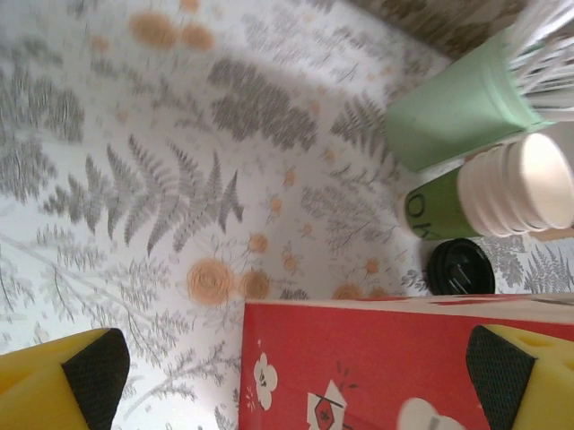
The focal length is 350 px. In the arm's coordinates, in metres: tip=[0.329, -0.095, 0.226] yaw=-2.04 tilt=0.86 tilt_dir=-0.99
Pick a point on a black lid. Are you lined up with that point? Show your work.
Black lid: at (459, 268)
Spot straight below the gripper: (159, 324)
Error right in the image ≈ 0.349 m
Error up in the image ≈ 0.057 m
Image right, in the arm's axes = (cos(yaw), sin(yaw)) = (cos(-2.04), sin(-2.04)) = (-0.452, -0.892)
Image up, in the arm's axes = (-sin(yaw), cos(yaw)) = (0.892, -0.452)
Move = error right * image right + error up * image up = 0.349 * (-0.452, -0.892) + 0.057 * (0.892, -0.452) = (-0.107, -0.337) m
New position = tip + move = (0.329, -0.095) + (-0.107, -0.337) = (0.222, -0.432) m
Distance to move = sqrt((-0.107)^2 + (-0.337)^2) = 0.354 m
Lined up (within 0.02 m)? 0.354 >= 0.02, so no
